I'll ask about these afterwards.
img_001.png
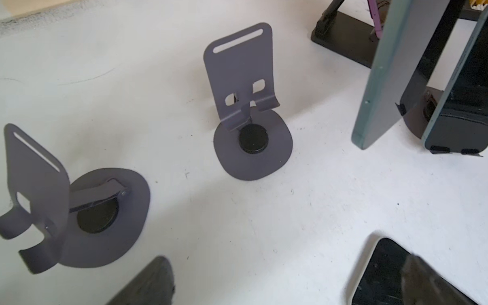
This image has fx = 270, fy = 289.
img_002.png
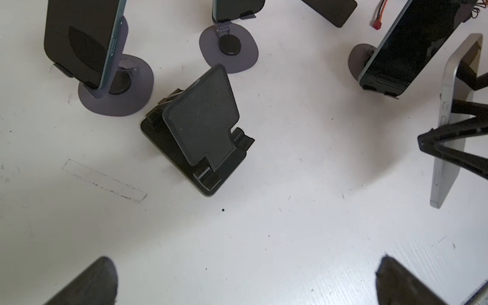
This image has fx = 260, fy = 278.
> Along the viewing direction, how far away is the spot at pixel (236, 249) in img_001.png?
around 26.0 cm
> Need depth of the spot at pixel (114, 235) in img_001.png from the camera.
around 27.4 cm
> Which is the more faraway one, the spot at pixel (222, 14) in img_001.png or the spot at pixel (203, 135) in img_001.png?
the spot at pixel (222, 14) in img_001.png
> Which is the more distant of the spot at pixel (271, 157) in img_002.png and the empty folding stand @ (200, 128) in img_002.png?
the spot at pixel (271, 157) in img_002.png
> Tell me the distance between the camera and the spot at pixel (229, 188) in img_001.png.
around 28.4 cm
